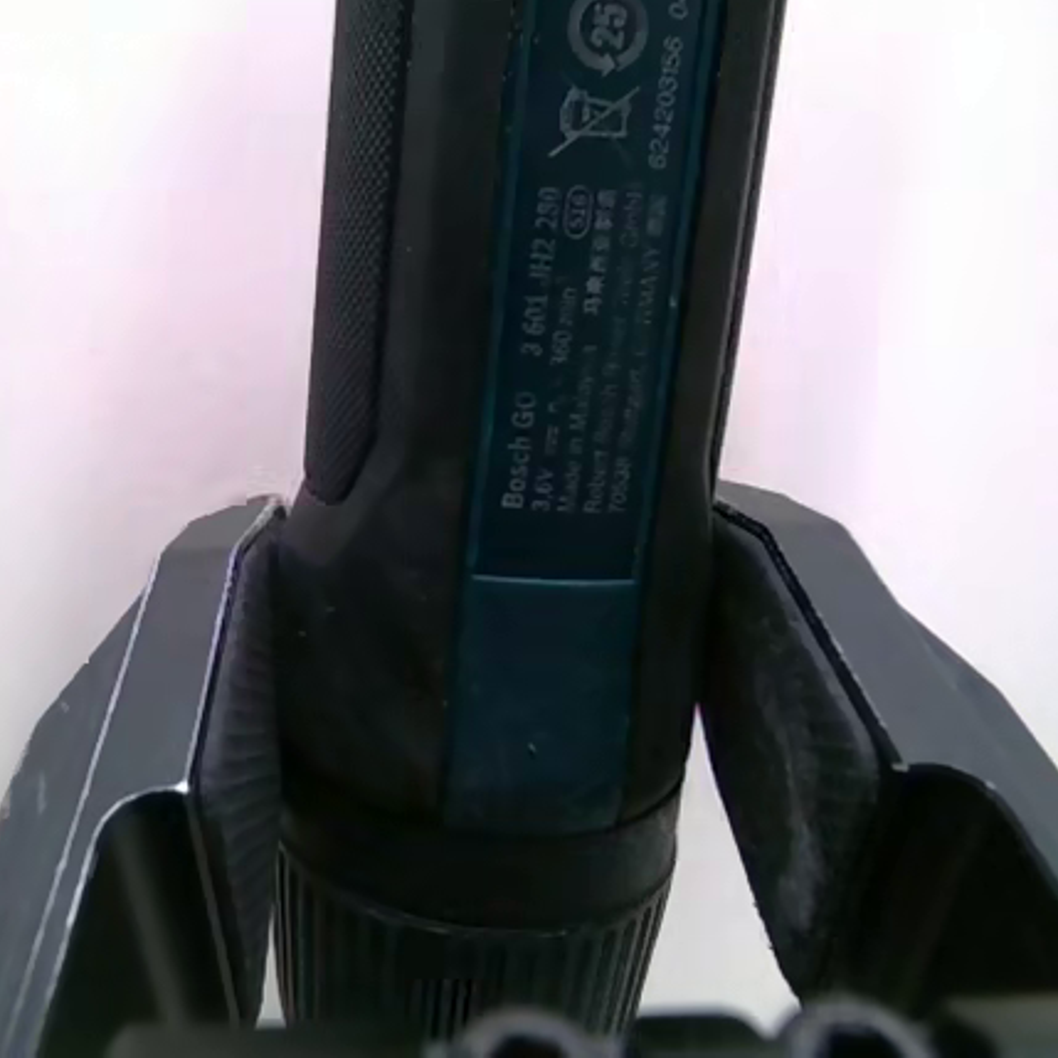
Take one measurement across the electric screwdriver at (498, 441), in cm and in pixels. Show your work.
True size ~ 3.1 cm
Edge pixels: (309, 423), (714, 463)
Apparent size = sqrt((714 - 309)**2 + (463 - 423)**2) = 407 px
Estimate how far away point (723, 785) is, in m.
0.081
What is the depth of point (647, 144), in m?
0.065
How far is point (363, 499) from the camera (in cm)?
7.3
